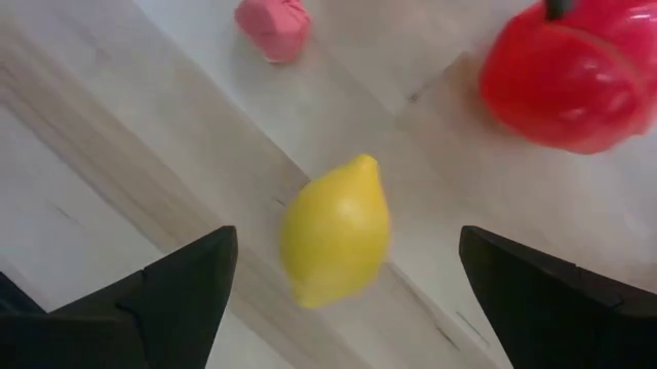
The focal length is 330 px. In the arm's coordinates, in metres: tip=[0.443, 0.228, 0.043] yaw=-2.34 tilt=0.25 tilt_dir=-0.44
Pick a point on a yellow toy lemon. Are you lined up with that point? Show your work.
Yellow toy lemon: at (336, 221)
Where the gripper would land: (359, 230)
Gap right in the picture: about -0.008 m
Gap up in the picture: about 0.003 m
Picture right, in the arm's axes = (cos(yaw), sin(yaw)) = (cos(-2.34), sin(-2.34)) = (-0.696, -0.718)
Picture up, in the arm's axes = (-sin(yaw), cos(yaw)) = (0.718, -0.696)
Move = gap right * picture right + gap up * picture up = -0.008 * (-0.696, -0.718) + 0.003 * (0.718, -0.696) = (0.008, 0.004) m
New position = tip + move = (0.443, 0.228) + (0.008, 0.004) = (0.451, 0.232) m
Distance to move = sqrt(0.008^2 + 0.004^2) = 0.009 m
Lined up (within 0.02 m)? 0.009 < 0.02, so yes
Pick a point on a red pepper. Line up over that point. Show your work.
Red pepper: at (569, 80)
Where the gripper would land: (359, 230)
Gap right in the picture: about 0.064 m
Gap up in the picture: about 0.051 m
Picture right, in the arm's axes = (cos(yaw), sin(yaw)) = (cos(-2.34), sin(-2.34)) = (-0.696, -0.718)
Picture up, in the arm's axes = (-sin(yaw), cos(yaw)) = (0.718, -0.696)
Move = gap right * picture right + gap up * picture up = 0.064 * (-0.696, -0.718) + 0.051 * (0.718, -0.696) = (-0.008, -0.081) m
New position = tip + move = (0.443, 0.228) + (-0.008, -0.081) = (0.435, 0.147) m
Distance to move = sqrt((-0.008)^2 + (-0.081)^2) = 0.081 m
Already lined up (within 0.02 m)? 0.081 >= 0.02, so no
